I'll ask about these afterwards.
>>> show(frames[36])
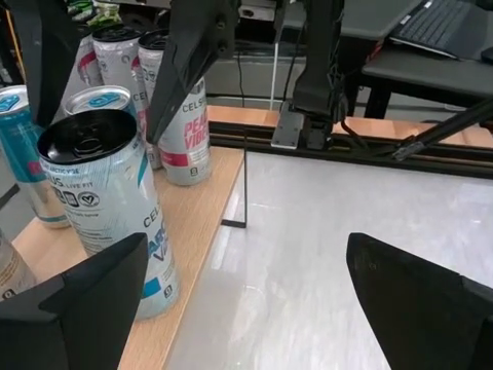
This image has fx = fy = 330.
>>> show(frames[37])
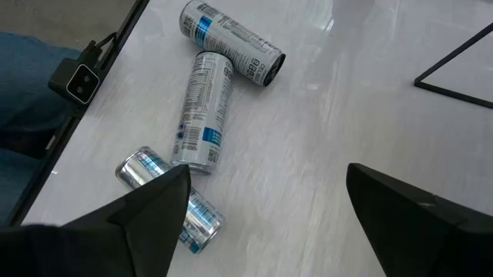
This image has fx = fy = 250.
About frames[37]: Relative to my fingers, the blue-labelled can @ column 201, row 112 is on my left.
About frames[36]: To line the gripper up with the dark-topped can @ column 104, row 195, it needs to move seven centimetres to the left.
